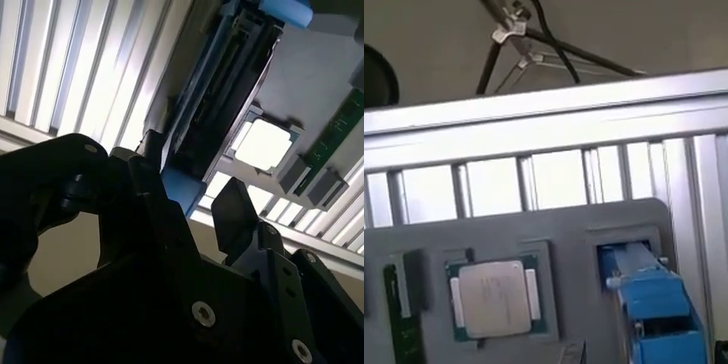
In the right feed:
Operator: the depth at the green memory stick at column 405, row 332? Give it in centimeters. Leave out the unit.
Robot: 28.9
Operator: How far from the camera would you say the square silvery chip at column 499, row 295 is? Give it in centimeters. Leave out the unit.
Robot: 28.4
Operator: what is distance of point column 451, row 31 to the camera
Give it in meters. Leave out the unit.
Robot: 1.202
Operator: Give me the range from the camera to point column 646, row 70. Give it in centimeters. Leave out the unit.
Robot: 111.8
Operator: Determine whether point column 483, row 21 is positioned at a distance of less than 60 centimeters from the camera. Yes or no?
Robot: no
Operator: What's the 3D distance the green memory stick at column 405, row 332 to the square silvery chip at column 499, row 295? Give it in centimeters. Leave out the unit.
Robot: 5.7
